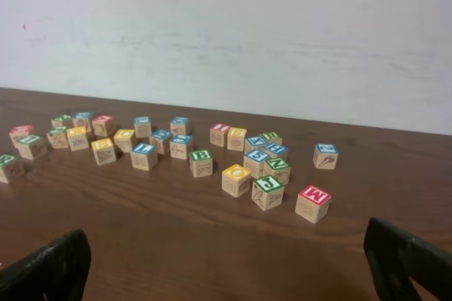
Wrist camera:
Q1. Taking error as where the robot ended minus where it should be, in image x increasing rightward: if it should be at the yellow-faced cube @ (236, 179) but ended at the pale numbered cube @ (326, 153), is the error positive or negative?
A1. Positive.

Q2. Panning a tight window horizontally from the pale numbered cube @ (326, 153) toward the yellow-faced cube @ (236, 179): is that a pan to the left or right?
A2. Left.

